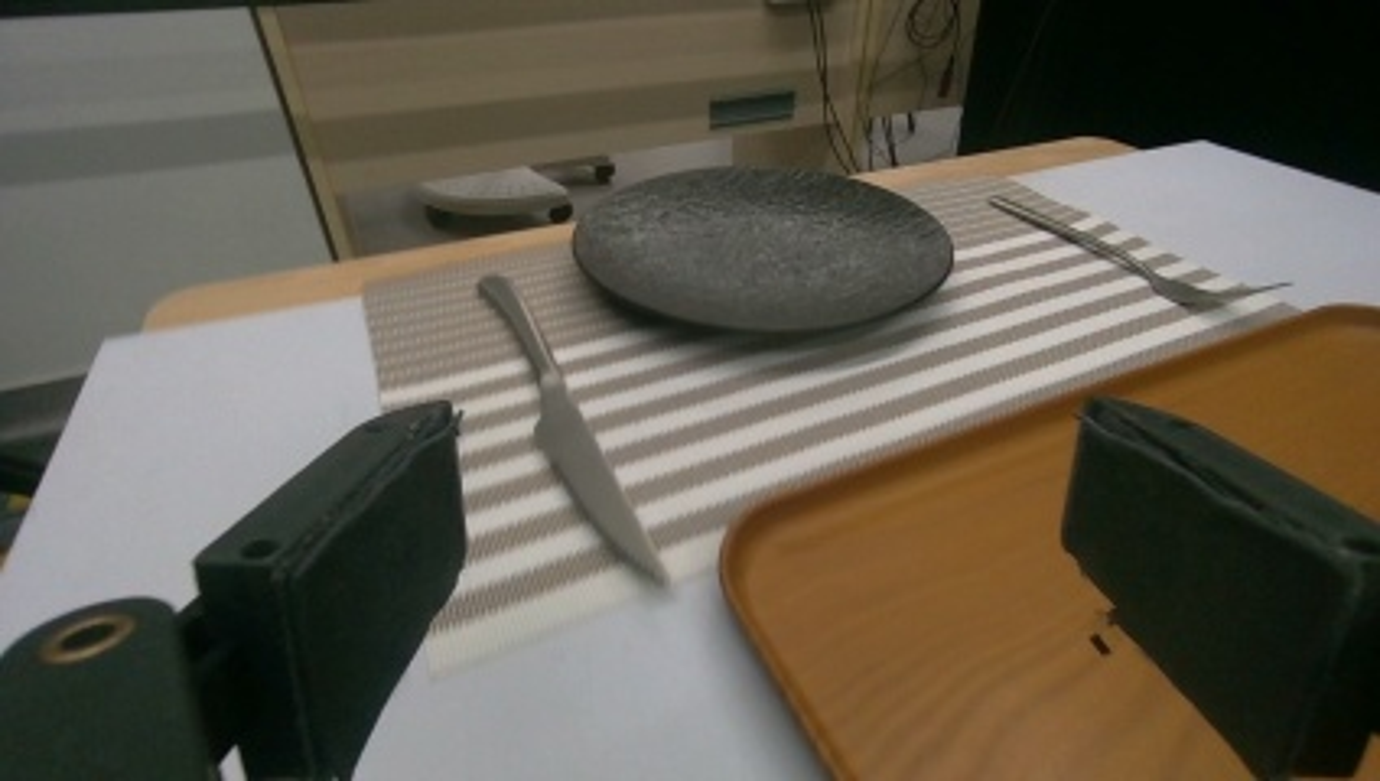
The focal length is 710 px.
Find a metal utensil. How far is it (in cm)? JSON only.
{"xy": [567, 444], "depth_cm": 27.8}
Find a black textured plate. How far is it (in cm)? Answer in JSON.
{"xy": [782, 252], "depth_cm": 40.6}
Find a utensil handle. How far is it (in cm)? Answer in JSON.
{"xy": [496, 284], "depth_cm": 37.8}
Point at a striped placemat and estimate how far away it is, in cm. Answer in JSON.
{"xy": [730, 414], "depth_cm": 29.6}
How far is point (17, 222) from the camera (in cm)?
109.9
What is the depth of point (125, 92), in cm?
107.0
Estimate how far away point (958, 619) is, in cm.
21.2
